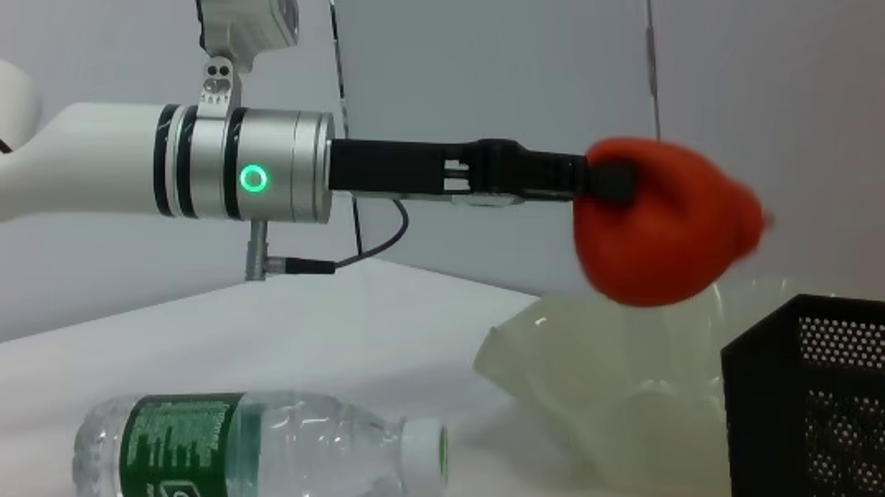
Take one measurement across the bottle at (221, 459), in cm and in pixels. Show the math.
Real size: about 17.9 cm
Edges: (73, 459), (446, 459)
Size in pixels = 446 - 73 = 373 px
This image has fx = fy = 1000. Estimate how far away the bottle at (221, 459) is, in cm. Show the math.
Depth = focal length * real size / size in pixels = 1000 * 17.9 / 373 = 48.0 cm
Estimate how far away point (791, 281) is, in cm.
62.3
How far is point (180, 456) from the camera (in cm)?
46.2
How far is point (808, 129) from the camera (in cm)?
60.0
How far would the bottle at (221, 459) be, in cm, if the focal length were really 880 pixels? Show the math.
Depth = focal length * real size / size in pixels = 880 * 17.9 / 373 = 42.2 cm
